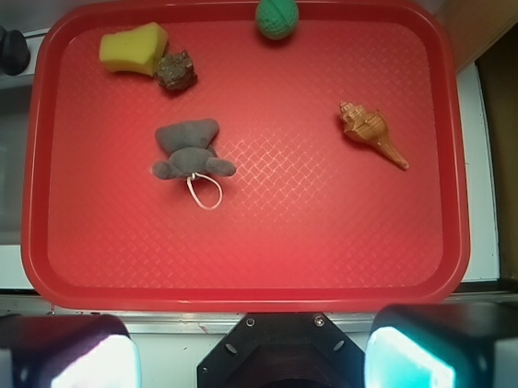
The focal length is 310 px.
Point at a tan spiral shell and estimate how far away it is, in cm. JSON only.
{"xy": [373, 134], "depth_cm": 28.5}
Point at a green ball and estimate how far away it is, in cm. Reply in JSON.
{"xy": [276, 17], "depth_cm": 28.5}
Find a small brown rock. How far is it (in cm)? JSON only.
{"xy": [176, 70], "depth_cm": 29.1}
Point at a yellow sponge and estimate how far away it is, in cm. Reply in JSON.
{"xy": [132, 47], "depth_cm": 29.2}
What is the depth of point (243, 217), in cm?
29.8
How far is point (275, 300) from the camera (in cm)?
27.8
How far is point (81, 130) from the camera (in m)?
0.309
